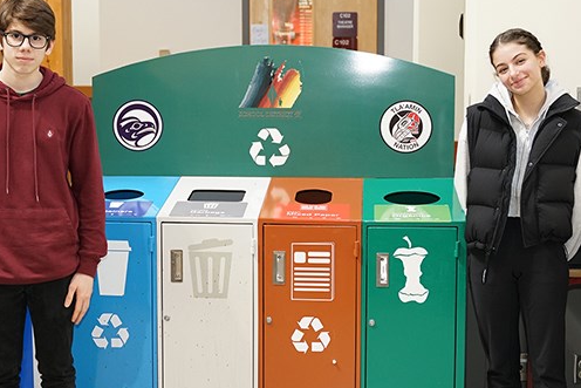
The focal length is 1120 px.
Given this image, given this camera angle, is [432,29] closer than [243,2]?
Yes

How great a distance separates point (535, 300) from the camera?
3.48m

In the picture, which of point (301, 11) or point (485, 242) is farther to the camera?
point (301, 11)

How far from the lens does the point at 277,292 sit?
359cm

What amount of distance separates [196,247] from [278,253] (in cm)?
26

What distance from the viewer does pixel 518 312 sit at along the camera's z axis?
3540 millimetres

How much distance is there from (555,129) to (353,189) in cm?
74

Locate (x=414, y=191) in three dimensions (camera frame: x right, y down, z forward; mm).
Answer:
(417, -8, 3818)

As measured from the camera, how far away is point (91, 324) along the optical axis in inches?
142

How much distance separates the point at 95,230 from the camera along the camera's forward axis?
334 centimetres

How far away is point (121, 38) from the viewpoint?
9.60m

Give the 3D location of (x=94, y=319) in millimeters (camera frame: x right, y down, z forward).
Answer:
(-636, 406, 3602)

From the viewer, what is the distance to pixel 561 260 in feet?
11.4

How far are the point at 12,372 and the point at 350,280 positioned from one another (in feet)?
3.57

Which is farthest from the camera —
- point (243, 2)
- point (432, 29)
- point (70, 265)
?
point (243, 2)

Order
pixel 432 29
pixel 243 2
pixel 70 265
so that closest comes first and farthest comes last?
pixel 70 265 → pixel 432 29 → pixel 243 2

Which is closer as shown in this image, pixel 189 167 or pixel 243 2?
pixel 189 167

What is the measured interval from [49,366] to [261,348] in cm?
69

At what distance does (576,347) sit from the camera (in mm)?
4166

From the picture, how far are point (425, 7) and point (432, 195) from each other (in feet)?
5.53

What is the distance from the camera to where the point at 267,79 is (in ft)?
13.0

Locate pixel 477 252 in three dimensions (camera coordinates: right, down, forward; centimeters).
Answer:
(58, 18, 353)

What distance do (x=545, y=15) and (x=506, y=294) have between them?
111 cm
